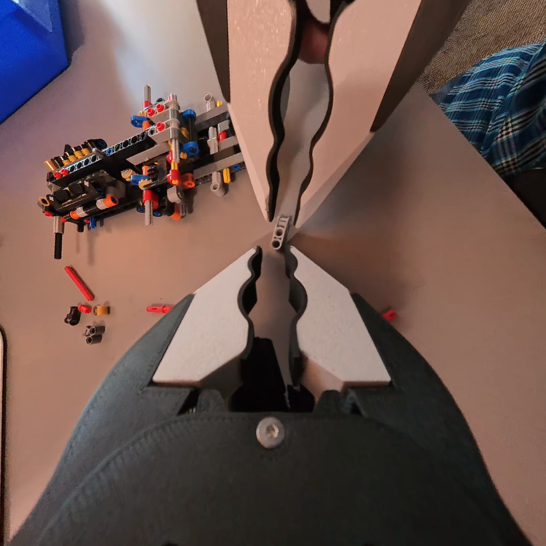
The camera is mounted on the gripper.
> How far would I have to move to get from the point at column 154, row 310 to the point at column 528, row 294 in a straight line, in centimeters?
22.6
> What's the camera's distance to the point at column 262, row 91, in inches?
3.8
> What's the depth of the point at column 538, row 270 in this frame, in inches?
4.5
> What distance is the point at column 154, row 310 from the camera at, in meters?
0.176
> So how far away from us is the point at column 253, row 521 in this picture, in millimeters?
38
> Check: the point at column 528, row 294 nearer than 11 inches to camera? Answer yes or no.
yes
